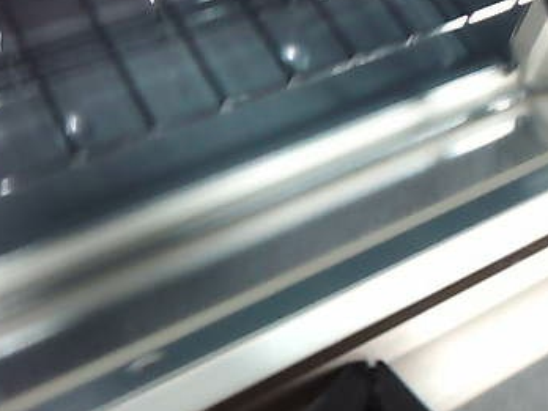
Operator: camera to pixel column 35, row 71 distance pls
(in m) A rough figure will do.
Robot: The depth of pixel column 35, row 71 is 0.25 m.
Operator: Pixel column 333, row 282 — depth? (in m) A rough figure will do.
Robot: The distance between the lens and pixel column 333, row 282 is 0.12 m.
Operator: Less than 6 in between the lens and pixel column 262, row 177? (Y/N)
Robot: N
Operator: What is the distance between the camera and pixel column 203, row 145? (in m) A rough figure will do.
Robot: Pixel column 203, row 145 has a depth from the camera of 0.25 m.
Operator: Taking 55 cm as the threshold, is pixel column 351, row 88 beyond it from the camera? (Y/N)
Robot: N
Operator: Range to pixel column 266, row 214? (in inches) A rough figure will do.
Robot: The estimated depth of pixel column 266, row 214 from the camera is 11 in.
